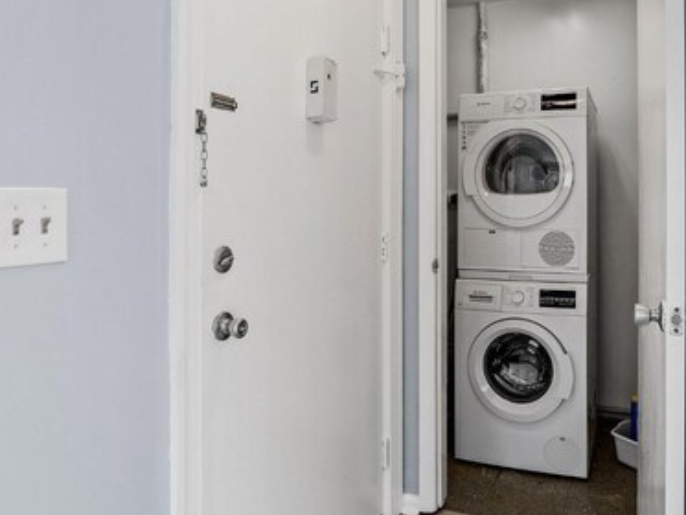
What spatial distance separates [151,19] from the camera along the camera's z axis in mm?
1196

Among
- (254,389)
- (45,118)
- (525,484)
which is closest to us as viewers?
(45,118)

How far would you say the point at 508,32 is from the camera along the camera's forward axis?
337 cm

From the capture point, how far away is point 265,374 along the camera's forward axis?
5.26 ft

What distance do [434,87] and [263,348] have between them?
119 cm

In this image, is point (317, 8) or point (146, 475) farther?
point (317, 8)

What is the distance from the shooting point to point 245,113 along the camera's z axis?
147cm

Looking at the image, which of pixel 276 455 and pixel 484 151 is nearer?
pixel 276 455

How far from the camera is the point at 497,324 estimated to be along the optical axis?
2.67 metres

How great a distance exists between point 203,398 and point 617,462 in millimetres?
2191

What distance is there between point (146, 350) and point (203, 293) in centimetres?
18

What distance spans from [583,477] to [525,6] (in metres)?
2.63

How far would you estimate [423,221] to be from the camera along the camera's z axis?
87.0 inches

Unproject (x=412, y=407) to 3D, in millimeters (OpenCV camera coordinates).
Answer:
(284, 587, 2296)

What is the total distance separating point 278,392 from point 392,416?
715 mm

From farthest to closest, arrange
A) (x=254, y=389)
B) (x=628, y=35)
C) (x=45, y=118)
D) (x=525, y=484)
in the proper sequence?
(x=628, y=35)
(x=525, y=484)
(x=254, y=389)
(x=45, y=118)

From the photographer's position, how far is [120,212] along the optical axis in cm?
116

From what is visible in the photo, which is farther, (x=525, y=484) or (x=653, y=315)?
(x=525, y=484)

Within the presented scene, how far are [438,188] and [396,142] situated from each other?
0.24m

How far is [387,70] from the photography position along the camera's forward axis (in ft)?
6.83

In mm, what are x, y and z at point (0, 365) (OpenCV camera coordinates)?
(-514, 162, 986)

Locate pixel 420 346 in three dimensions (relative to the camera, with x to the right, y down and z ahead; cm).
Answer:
(31, 35, 226)

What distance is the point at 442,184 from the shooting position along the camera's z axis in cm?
224
